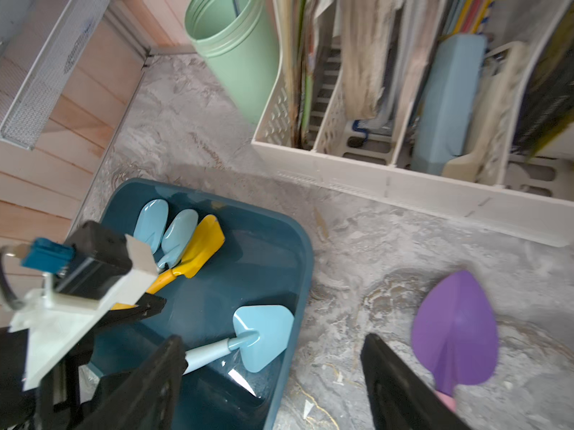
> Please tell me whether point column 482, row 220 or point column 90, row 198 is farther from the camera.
Point column 90, row 198
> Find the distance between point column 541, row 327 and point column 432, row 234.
118 mm
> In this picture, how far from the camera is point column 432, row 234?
291 mm
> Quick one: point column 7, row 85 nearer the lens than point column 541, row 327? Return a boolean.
False
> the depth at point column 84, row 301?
131 mm
